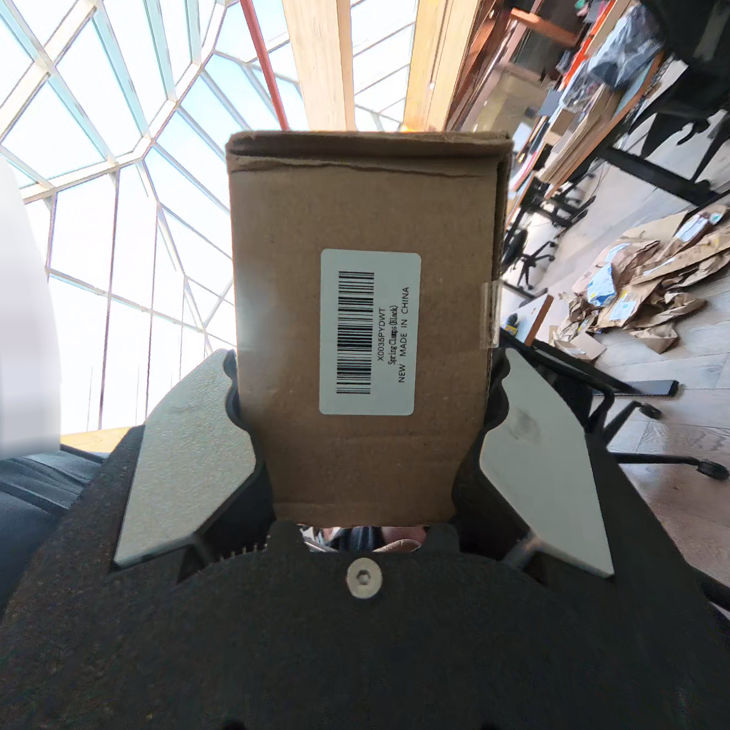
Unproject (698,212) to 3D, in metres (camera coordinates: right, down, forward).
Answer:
(1.953, -0.894, 1.793)

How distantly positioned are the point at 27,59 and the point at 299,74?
7.695 ft

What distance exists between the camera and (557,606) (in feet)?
0.15

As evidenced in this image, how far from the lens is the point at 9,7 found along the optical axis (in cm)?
219.0

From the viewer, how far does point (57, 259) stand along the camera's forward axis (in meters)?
3.67

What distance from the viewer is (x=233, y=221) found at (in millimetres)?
90

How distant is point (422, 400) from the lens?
10.2cm

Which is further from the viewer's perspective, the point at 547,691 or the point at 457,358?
the point at 457,358

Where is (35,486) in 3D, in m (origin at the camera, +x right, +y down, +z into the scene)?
(-0.302, 0.111, 0.281)

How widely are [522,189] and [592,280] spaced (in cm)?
200.7

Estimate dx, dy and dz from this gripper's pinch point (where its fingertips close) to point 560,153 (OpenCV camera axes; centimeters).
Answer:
(115.4, -123.9, 166.6)

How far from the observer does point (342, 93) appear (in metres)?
3.20

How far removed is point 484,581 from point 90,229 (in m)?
5.81

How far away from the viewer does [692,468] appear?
1148mm

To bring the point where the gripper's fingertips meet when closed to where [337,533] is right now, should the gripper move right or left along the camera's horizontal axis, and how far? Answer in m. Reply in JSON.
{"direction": "left", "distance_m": 0.041}

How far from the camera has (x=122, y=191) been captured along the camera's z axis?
4.70m

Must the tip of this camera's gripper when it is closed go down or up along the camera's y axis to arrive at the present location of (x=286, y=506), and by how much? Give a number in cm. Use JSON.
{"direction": "down", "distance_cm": 5.9}

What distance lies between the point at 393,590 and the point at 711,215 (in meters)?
2.54

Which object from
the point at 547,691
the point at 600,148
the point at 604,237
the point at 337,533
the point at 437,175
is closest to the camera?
the point at 547,691

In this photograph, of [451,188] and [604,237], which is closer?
[451,188]

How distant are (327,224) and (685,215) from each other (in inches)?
106.89

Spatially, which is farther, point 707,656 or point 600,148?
point 600,148

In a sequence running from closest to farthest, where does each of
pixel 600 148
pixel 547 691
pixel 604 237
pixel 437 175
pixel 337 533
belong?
pixel 547 691
pixel 437 175
pixel 337 533
pixel 600 148
pixel 604 237

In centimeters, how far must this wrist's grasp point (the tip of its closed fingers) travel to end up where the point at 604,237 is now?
358.2

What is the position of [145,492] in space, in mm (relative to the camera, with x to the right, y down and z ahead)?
(-47, 27, 66)

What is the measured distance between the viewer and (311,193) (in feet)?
0.29

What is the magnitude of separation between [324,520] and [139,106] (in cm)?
636.1
